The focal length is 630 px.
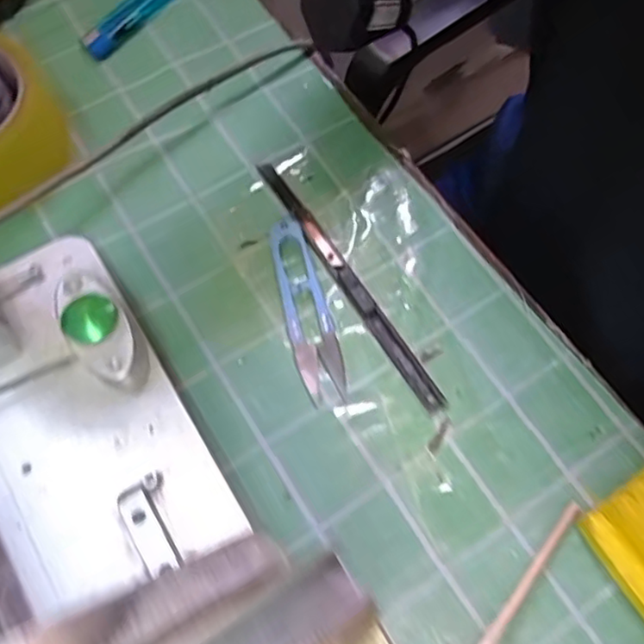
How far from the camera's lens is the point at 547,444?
313 millimetres

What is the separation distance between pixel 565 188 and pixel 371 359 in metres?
0.225

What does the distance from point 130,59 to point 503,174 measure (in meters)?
0.270

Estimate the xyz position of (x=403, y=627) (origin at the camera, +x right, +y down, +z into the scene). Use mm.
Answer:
(36, 135, 285)

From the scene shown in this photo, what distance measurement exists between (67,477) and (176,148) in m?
0.198

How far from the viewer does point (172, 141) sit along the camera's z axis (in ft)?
1.264

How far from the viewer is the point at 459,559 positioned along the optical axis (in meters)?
0.296

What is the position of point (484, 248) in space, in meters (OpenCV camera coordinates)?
(0.093, -0.042, 0.357)

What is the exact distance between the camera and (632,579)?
283mm

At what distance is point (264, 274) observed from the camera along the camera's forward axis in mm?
350

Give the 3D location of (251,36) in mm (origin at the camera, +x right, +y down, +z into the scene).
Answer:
(-47, -191, 417)

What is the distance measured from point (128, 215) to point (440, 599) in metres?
0.259

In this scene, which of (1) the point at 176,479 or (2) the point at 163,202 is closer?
(1) the point at 176,479

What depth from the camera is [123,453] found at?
29.5 cm

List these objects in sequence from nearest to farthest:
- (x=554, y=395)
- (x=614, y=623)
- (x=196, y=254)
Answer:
(x=614, y=623), (x=554, y=395), (x=196, y=254)

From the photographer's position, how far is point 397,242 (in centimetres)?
35.8

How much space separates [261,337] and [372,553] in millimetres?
119

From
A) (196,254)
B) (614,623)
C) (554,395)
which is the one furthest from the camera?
(196,254)

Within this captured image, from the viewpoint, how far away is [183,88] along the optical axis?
406 mm

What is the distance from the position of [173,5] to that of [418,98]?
0.186 m

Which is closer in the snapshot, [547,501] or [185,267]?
[547,501]

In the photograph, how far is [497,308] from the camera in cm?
34.3

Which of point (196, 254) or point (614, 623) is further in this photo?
point (196, 254)
